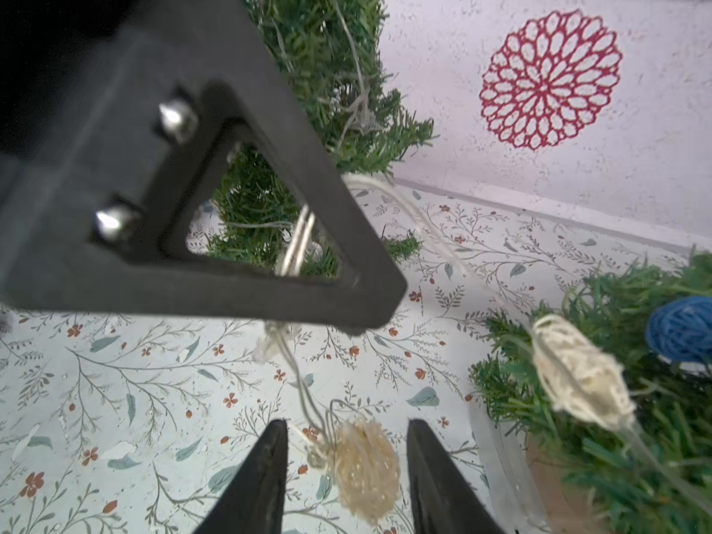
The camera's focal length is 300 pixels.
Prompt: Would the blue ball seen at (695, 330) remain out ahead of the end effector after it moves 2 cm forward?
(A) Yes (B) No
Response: (A)

